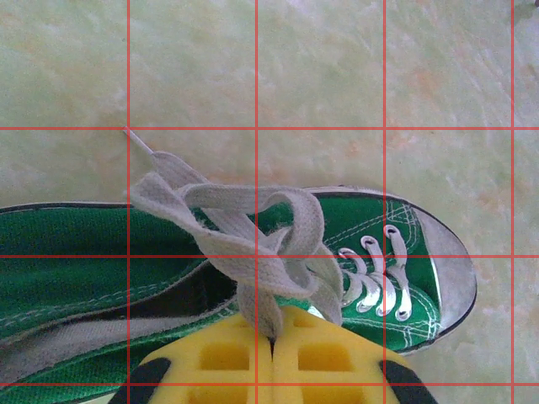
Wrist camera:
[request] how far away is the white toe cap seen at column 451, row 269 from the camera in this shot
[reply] 18.5 centimeters
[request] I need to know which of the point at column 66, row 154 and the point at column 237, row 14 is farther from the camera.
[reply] the point at column 237, row 14
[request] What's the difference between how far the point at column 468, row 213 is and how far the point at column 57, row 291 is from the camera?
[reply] 18.7 centimeters
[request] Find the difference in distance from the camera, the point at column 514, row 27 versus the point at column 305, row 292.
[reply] 33.4 centimeters
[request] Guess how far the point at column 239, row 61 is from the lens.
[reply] 18.8 centimeters
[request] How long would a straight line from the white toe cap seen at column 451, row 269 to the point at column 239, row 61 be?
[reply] 16.8 centimeters
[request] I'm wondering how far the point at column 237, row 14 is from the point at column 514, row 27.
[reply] 40.6 centimeters
